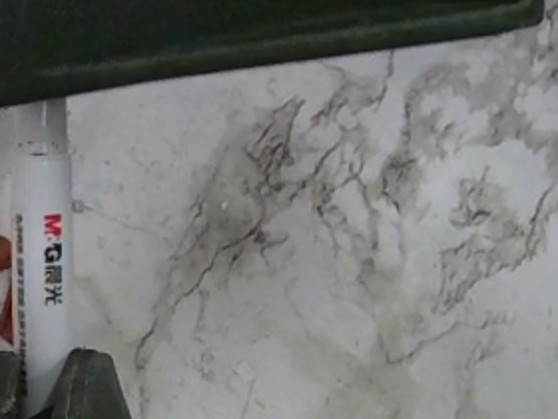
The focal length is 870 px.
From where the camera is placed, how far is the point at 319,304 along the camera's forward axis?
1.089 feet

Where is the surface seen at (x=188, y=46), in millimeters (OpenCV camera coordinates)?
(-13, -22, 119)

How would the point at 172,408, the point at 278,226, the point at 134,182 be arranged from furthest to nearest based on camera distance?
the point at 278,226, the point at 134,182, the point at 172,408

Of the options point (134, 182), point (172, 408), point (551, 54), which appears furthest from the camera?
point (551, 54)

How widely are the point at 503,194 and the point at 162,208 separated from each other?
0.510 ft

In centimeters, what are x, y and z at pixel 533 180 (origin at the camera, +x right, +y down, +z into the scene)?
(10.6, -1.2, 40.5)

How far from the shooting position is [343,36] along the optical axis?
0.403 ft

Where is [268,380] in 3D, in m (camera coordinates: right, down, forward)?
(-0.005, 0.060, 0.310)

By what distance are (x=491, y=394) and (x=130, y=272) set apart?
149 millimetres

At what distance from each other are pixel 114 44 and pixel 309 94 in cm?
25.7

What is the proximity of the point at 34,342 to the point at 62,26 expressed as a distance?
4.9 cm

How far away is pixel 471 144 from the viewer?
0.397 m

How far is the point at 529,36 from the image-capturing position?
441mm

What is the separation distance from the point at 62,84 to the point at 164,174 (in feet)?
0.688

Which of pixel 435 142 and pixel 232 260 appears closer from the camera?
pixel 232 260

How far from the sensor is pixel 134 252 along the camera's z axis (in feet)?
1.000

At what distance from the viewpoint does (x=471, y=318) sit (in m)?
0.361

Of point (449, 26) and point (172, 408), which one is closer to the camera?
point (449, 26)

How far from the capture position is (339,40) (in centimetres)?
12.3

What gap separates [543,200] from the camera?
40.3 cm

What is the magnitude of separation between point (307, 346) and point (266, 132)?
0.285 feet

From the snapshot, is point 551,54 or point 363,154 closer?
point 363,154

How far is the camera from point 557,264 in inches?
15.41
